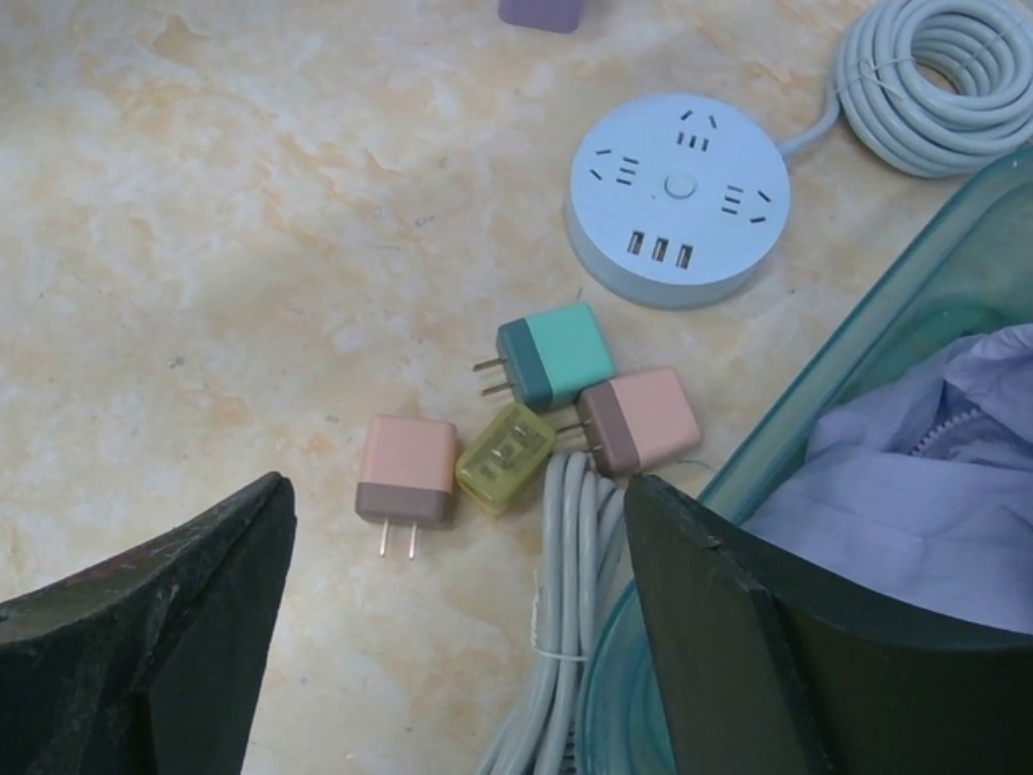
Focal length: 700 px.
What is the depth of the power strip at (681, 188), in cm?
36.6
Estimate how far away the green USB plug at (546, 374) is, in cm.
32.4
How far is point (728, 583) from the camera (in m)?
0.091
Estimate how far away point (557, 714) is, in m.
0.268
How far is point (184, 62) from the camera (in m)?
0.401
